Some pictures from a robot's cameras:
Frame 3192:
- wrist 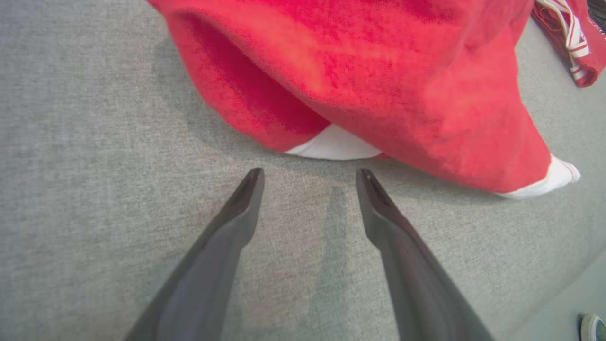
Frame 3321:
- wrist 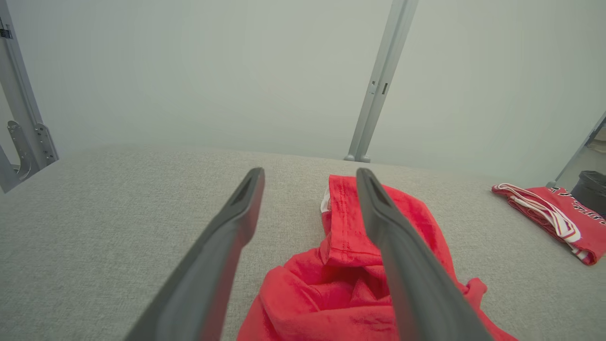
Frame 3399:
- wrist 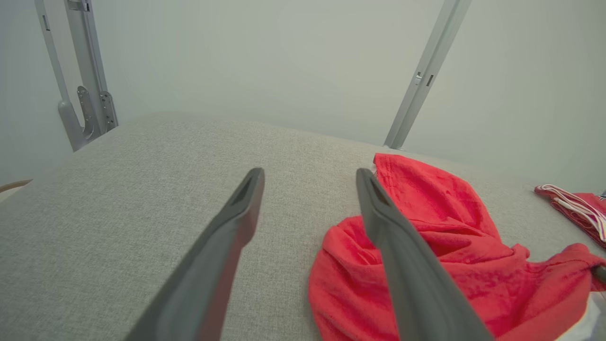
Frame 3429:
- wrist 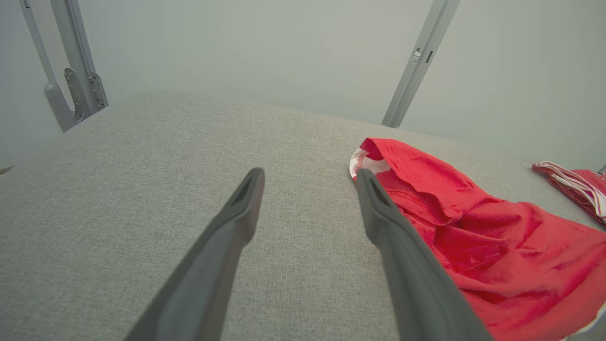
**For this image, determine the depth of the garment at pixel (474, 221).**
0.228 metres

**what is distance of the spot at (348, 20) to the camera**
0.628 metres

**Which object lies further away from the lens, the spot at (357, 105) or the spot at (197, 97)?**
The spot at (357, 105)

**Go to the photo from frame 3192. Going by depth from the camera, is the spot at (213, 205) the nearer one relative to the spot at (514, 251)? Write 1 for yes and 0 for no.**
1

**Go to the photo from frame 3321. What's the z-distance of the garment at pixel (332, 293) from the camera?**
0.206 metres

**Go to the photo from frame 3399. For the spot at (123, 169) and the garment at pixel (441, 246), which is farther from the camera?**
The spot at (123, 169)

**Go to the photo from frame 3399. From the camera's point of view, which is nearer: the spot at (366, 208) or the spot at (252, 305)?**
The spot at (366, 208)

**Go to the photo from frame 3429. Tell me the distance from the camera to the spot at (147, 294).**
0.169 metres

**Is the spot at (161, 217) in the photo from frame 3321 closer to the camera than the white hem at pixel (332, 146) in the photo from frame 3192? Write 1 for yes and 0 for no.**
0

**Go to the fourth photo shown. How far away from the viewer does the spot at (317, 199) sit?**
0.268 metres

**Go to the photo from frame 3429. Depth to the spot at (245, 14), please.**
0.622 metres

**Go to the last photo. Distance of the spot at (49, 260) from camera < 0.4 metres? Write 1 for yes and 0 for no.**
1

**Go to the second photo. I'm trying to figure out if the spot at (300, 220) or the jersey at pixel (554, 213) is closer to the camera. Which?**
The spot at (300, 220)

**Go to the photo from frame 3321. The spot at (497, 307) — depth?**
0.242 metres

